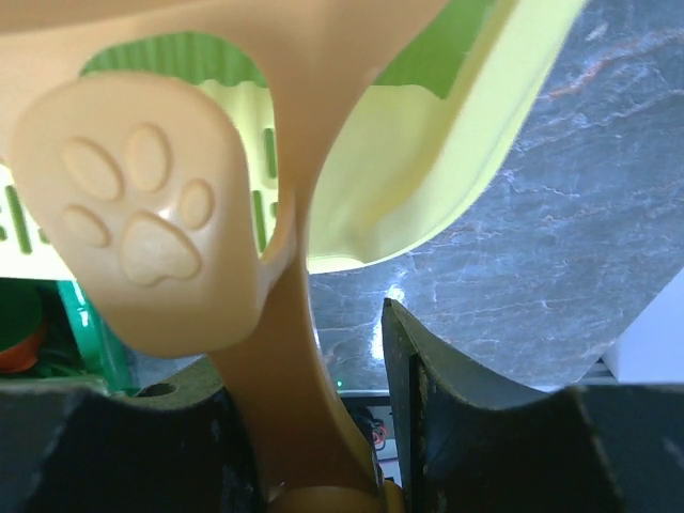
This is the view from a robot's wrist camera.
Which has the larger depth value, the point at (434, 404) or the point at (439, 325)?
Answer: point at (439, 325)
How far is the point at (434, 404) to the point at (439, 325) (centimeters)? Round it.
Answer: 29
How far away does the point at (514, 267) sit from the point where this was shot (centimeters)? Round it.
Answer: 31
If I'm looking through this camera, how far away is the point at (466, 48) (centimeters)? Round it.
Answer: 11
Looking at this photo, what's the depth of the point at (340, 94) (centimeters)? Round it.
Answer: 7
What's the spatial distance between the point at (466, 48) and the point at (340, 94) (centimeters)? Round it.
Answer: 5
